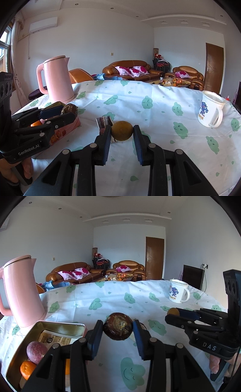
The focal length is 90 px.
- In terms of distance to the camera, which is greater: the surface at (108, 265) or the surface at (74, 337)?
- Of the two, the surface at (108, 265) and the surface at (74, 337), the farther is the surface at (108, 265).
- am i right that the surface at (148, 305) is further from camera than the dark brown fruit at pixel (118, 326)
Write 1 for yes and 0 for no.
- 1
- Estimate how far from the lens the surface at (125, 259) is. (Unit: m)
- The surface at (125, 259) appears at a camera distance of 4.0 m.
- Estimate depth: the open tin at pixel (45, 327). (Unit: m)
- The picture puts the open tin at pixel (45, 327) at a depth of 0.2 m.
